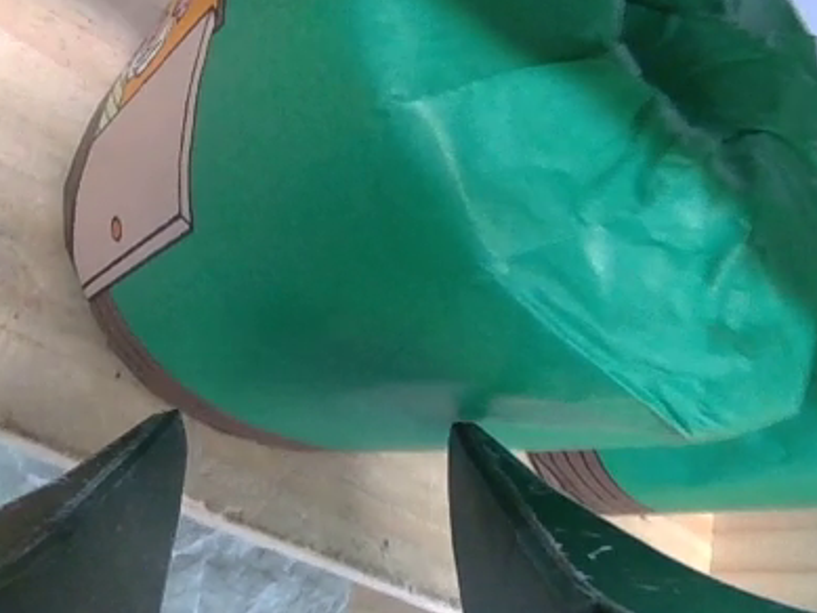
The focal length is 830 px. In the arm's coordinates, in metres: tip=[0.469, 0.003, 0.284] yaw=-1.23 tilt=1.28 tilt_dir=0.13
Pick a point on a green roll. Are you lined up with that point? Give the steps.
Green roll: pixel (463, 145)
Going straight down, the gripper lands at: (313, 438)
Offset right in the image: about -0.020 m (as if seen from straight overhead; perspective puts the point's pixel right of the landing spot)
Offset up in the image: about 0.021 m
Image right, in the arm's axes = (cos(yaw), sin(yaw)) = (cos(-1.23), sin(-1.23)) = (0.334, -0.942)
Image up, in the arm's axes = (-sin(yaw), cos(yaw)) = (0.942, 0.334)
Move = offset right * image right + offset up * image up = -0.020 * (0.334, -0.942) + 0.021 * (0.942, 0.334) = (0.013, 0.026) m
Target = tip + move = (0.469, 0.003) + (0.013, 0.026) = (0.482, 0.029) m
Distance to move = sqrt(0.013^2 + 0.026^2) = 0.029 m
Lined up (within 0.02 m)? 0.029 >= 0.02, so no
